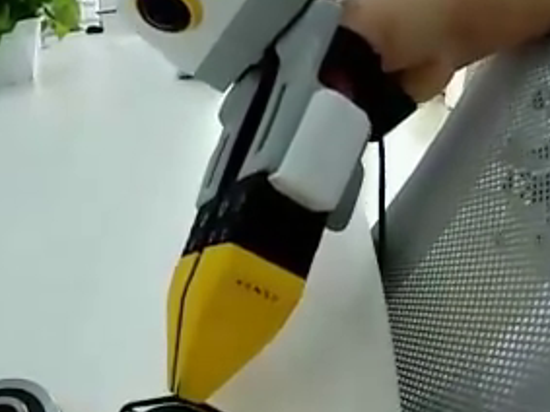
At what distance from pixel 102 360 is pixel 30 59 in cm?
72.7

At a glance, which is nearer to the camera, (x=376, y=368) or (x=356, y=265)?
(x=376, y=368)

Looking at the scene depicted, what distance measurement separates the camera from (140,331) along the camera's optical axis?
0.18 meters

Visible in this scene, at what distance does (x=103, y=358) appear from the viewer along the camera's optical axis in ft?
0.52

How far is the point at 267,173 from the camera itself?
113 mm

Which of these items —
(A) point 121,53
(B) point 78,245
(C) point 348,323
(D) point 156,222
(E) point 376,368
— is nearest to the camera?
(E) point 376,368

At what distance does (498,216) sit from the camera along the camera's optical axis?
0.675 feet

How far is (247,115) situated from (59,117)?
402 millimetres

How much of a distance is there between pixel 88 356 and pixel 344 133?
0.457ft

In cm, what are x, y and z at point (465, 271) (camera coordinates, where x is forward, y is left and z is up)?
(21.2, -10.9, -3.3)

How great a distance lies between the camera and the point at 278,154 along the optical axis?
0.11 metres

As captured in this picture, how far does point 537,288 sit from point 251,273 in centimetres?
15.2

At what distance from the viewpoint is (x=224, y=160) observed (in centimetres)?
15.6

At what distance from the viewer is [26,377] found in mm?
139

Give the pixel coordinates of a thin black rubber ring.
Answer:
(140, 405)

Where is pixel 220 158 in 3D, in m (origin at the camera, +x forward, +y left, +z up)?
(0.162, 0.021, 0.019)

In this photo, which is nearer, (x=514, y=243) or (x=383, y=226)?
(x=514, y=243)

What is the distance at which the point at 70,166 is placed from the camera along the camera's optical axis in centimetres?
32.8
